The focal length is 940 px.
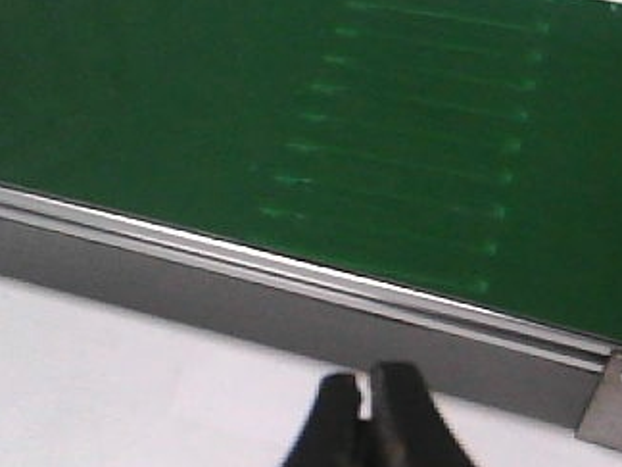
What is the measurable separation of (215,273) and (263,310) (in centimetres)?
2.4

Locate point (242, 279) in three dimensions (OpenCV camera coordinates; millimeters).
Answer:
(-23, 15, 316)

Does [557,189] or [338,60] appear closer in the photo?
[557,189]

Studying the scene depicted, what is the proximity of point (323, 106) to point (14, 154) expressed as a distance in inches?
4.23

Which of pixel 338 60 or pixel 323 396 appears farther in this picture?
pixel 338 60

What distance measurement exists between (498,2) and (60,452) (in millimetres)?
232

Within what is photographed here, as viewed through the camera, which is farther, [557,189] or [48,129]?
[48,129]

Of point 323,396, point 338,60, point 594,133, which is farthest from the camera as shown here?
point 338,60

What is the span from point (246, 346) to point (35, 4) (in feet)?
0.507

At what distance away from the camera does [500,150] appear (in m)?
0.319

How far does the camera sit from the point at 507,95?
1.086 feet

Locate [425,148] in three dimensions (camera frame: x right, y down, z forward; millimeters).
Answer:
(39, -29, 321)

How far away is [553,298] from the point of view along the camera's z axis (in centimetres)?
28.8

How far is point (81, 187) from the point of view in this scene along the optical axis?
0.322 metres

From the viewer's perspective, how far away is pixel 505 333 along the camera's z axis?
0.961 ft

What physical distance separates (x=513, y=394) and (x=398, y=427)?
24.7 centimetres

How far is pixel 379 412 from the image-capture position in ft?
0.331

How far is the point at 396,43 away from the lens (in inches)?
13.67

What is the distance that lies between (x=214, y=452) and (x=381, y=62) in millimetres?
153

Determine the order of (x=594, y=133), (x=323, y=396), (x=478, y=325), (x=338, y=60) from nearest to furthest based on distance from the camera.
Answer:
(x=323, y=396) → (x=478, y=325) → (x=594, y=133) → (x=338, y=60)

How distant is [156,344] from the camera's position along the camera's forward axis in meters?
0.367

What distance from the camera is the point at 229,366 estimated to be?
1.187 feet

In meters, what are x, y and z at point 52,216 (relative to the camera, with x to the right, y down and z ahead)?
(-0.088, -0.006, 0.329)
